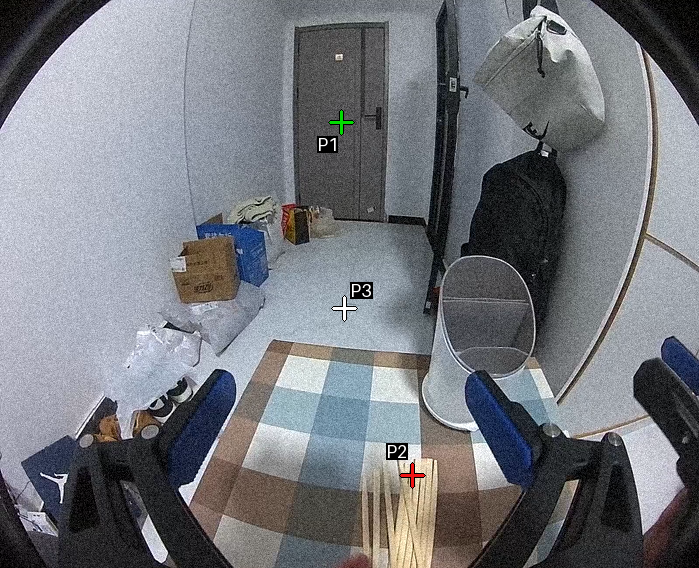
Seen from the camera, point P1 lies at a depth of 2.00 metres.
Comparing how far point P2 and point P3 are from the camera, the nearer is point P2.
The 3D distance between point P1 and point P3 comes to 1.76 metres.
